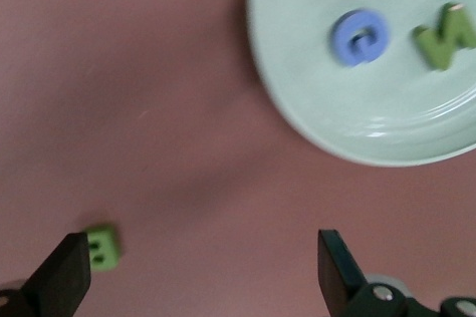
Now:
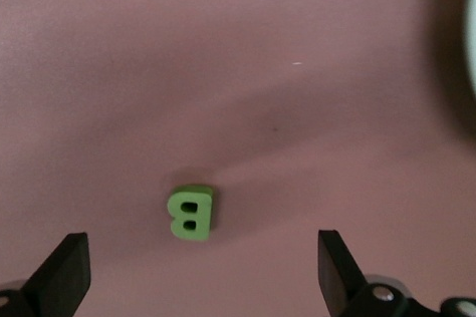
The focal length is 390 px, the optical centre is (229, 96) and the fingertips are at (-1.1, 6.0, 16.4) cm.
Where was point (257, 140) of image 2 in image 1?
[133, 180]
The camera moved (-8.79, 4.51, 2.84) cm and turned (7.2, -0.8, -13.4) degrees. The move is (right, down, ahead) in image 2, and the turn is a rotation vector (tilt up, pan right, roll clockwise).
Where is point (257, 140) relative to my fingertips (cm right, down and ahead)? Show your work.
Same point in image 1: (133, 180)
Lens distortion: small
With the camera's turn undone = (133, 180) rotated by (-7.2, 0.8, 13.4) degrees = (113, 207)
Shift in x = 113 − 257 = -144 px
Pixels from centre = 113 − 229 = -116 px
Depth = (focal length × move right − pixels from centre × move ahead) / shift = (390 × (-8.79) − (-116) × 2.84) / (-144) = (-3428.1 − (-329.44)) / (-144) = -3098.66 / (-144) = 21.5 cm
Right of the camera = (x − centre x) × depth / focal length = (257 − 229) × 21.5 / 390 = 1.5 cm
Down from the camera = (y − centre y) × depth / focal length = (140 − 96) × 21.5 / 390 = 2.4 cm
Offset = (right, down, depth) − fingertips = (1.5, 2.4, 21.5) − (-1.1, 6.0, 16.4) = (2.6, -3.6, 5.1) cm
Between the fingers? no
